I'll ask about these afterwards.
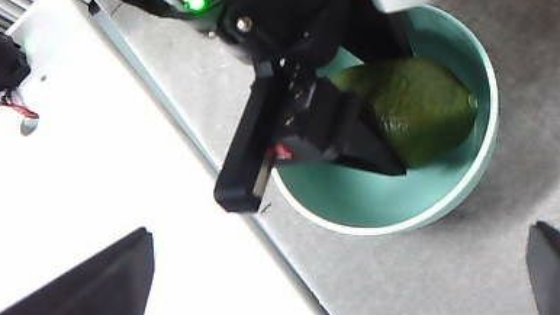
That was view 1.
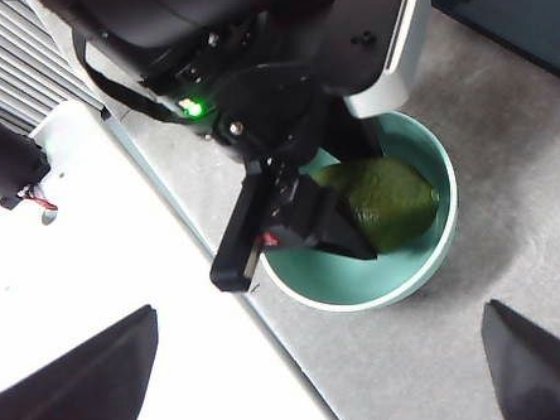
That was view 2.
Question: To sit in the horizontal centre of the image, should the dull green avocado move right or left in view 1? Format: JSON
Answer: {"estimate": "left"}

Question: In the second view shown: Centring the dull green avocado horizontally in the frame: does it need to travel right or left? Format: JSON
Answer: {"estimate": "left"}

